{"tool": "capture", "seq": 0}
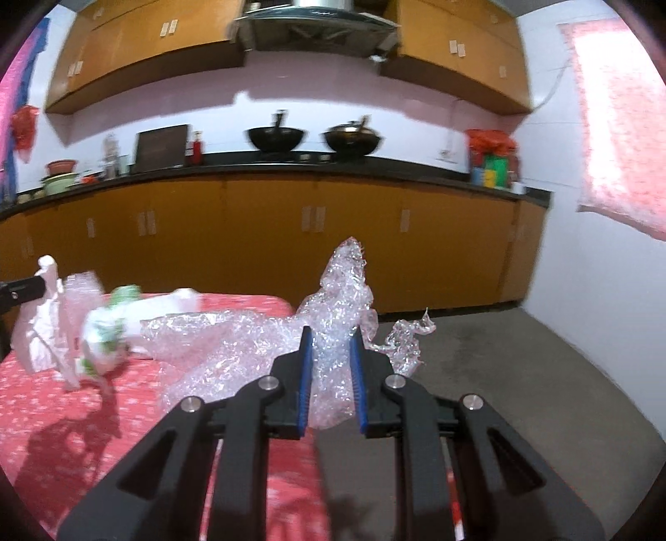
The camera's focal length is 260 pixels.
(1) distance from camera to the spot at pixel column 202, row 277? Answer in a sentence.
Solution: That's 105.2 cm.
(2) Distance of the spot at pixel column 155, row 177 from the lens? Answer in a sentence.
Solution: I'd say 85.5 cm.
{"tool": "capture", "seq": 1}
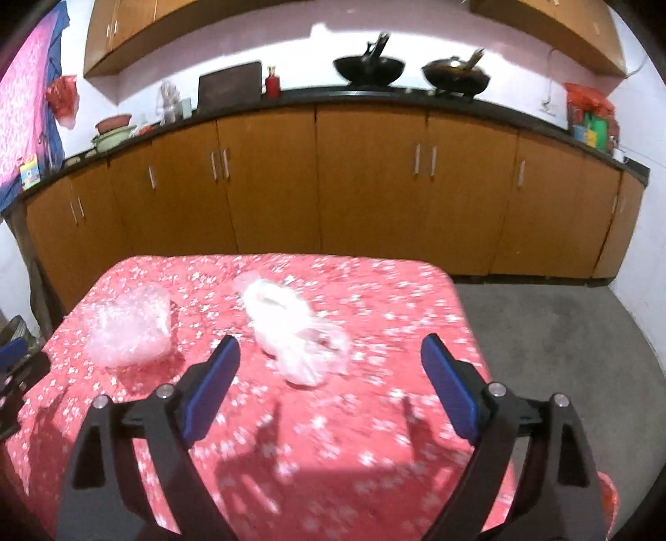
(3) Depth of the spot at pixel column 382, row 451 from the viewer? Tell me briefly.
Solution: Around 13.6 cm.
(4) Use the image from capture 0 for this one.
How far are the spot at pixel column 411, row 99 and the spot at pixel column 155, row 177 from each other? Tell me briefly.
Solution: Looks like 160.9 cm.
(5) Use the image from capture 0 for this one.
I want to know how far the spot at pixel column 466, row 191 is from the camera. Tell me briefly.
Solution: Around 110.2 cm.
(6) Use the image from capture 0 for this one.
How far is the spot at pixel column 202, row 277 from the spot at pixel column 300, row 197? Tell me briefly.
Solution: Estimated: 56.1 cm.
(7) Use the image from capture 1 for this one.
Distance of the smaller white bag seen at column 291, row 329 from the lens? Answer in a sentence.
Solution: I'd say 19.5 cm.
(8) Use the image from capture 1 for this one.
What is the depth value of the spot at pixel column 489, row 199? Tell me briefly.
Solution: Roughly 81.7 cm from the viewpoint.
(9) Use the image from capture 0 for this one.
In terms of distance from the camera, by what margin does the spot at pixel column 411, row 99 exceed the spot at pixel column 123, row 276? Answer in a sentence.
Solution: The spot at pixel column 411, row 99 is 42.5 cm farther back.
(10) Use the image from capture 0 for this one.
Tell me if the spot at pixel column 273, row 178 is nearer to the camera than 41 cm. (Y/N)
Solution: N
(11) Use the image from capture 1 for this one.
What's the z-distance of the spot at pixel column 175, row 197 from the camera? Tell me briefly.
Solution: Depth: 96.3 cm.
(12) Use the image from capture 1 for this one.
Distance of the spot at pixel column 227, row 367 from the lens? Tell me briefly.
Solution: Somewhere near 9.4 cm.
